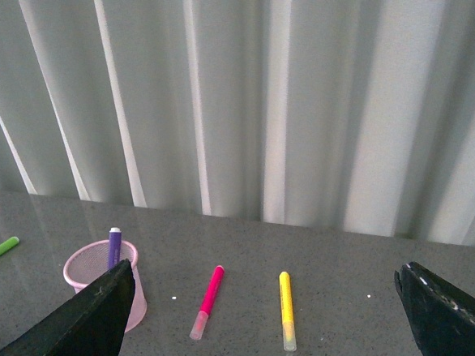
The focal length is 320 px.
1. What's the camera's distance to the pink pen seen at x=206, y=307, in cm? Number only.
46.0
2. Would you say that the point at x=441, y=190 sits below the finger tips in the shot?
no
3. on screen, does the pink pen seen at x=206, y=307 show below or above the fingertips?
below
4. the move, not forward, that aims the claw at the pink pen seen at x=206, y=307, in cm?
4.9 left, 29.6 down
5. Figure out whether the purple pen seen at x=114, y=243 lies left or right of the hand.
left
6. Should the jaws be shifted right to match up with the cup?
no
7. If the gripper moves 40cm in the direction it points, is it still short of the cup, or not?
no
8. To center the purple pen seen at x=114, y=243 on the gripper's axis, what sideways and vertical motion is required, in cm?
15.6 left, 17.7 down
